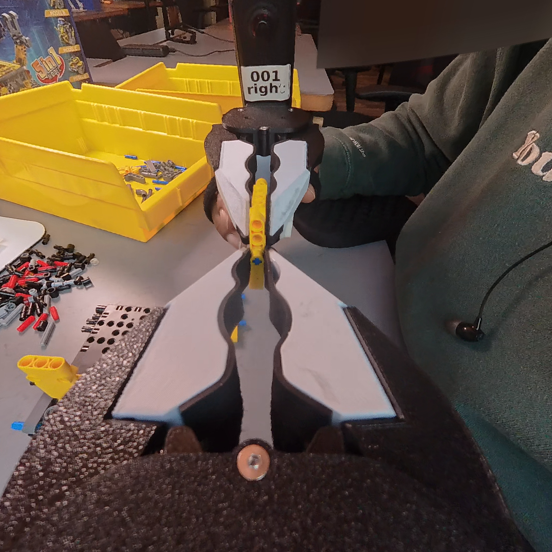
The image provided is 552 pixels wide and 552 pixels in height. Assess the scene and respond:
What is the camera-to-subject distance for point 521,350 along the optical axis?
0.525 feet

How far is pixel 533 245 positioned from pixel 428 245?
0.089 m

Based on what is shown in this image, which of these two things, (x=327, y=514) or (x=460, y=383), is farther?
(x=460, y=383)

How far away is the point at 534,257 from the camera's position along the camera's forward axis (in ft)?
0.547

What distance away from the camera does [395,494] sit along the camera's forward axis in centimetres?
4.8

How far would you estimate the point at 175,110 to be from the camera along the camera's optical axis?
0.418 metres

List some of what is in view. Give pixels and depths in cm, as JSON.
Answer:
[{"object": "green sweatshirt", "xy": [509, 274], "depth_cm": 17.6}, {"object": "yellow holed beam", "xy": [258, 215], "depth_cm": 14.4}]

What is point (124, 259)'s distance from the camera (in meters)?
0.312

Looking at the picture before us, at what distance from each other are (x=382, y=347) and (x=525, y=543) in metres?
0.175

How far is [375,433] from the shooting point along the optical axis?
61mm

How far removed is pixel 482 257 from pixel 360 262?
0.475ft

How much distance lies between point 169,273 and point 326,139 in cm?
23.8

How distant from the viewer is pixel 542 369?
0.493 feet

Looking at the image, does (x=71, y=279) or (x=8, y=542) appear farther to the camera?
(x=71, y=279)

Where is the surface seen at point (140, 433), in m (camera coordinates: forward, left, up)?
(0.058, 0.029, -0.033)

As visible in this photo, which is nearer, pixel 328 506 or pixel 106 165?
pixel 328 506

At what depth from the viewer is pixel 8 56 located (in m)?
0.425

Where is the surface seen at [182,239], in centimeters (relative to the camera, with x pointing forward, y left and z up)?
(34.4, 11.6, 4.5)
